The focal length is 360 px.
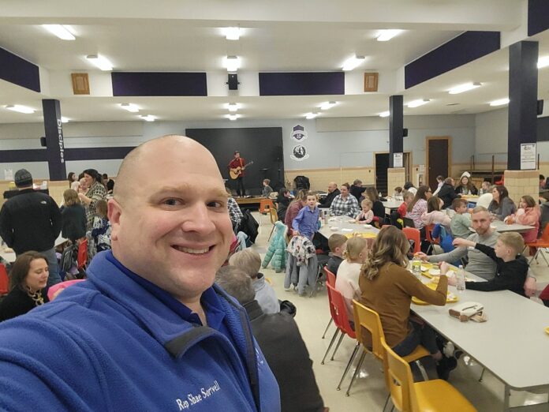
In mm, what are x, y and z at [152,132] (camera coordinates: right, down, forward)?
(-4635, -2775, 13859)

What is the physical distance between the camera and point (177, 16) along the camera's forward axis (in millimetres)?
4316

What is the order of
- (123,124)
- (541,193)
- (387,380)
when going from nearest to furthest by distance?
(387,380), (541,193), (123,124)

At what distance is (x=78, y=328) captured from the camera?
54 centimetres

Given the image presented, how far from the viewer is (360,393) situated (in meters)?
2.88

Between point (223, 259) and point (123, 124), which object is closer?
point (223, 259)

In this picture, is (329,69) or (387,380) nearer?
(387,380)

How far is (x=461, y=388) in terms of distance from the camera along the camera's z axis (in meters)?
2.82

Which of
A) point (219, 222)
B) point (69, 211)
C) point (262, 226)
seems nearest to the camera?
point (219, 222)

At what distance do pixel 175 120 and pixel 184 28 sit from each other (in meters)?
8.73

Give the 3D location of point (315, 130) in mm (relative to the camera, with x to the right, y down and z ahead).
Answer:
(1631, -3025, 14633)

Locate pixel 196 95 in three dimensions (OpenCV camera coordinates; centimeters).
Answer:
(-180, -254, 842)

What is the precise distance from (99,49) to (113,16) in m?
2.60

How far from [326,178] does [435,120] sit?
5176 mm

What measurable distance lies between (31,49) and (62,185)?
9.73 ft

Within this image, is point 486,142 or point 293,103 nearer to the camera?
point 293,103

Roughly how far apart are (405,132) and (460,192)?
2384 mm

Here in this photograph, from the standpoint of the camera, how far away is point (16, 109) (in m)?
9.80

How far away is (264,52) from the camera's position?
7.01 m

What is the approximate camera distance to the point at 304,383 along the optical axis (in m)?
1.77

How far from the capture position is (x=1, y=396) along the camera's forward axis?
45 centimetres

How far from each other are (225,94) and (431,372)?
7380mm

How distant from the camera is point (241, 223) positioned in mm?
6586
